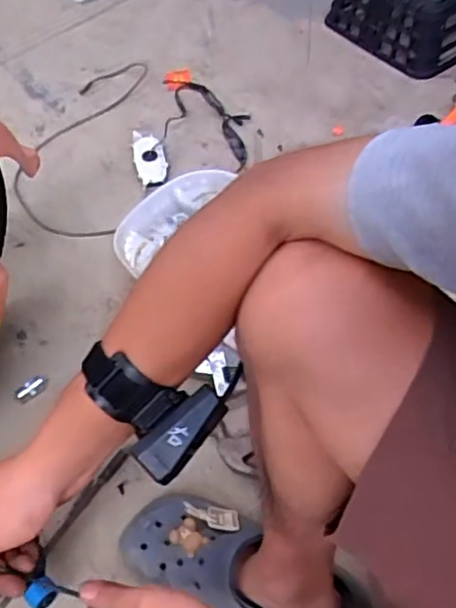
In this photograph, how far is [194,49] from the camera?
4.558ft

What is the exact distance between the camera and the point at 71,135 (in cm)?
120.6

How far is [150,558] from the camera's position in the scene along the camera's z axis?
2.114 ft

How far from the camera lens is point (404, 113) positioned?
119.1 cm

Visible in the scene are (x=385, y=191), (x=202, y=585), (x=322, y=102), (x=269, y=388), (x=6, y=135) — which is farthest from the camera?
(x=322, y=102)

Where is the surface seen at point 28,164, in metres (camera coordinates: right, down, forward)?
(-0.245, -0.170, 0.769)

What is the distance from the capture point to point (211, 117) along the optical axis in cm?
121.9

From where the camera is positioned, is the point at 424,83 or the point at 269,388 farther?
the point at 424,83

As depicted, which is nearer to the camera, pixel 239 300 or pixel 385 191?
pixel 385 191

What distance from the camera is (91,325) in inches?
36.33

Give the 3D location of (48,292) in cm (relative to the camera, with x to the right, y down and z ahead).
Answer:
(-27.6, -1.8, 95.5)

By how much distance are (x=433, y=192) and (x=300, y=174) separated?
0.290ft

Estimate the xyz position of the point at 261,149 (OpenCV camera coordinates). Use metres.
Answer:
(0.062, -0.287, 1.168)

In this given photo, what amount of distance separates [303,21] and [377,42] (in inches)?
8.60

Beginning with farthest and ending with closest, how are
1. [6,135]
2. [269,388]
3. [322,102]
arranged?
1. [322,102]
2. [6,135]
3. [269,388]

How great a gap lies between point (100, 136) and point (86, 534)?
75.8 centimetres

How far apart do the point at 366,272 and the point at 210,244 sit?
0.097 m

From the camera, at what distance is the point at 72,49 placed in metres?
1.394

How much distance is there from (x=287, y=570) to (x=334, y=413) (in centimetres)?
26.1

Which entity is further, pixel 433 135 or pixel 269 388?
pixel 269 388

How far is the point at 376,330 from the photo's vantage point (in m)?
0.339

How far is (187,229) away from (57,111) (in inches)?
39.15

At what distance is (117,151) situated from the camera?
1.153m
